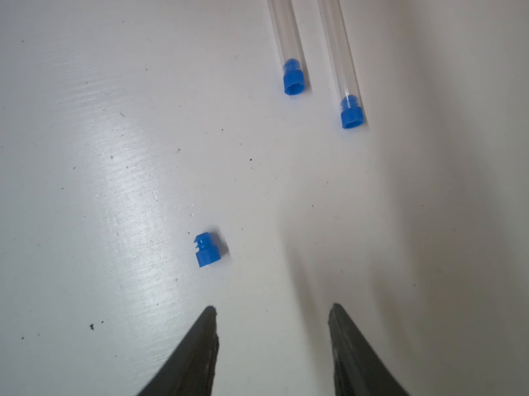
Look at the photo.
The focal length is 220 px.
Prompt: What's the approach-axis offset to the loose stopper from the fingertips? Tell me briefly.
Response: That'd be 63 millimetres.

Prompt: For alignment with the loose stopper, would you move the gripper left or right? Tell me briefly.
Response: Left!

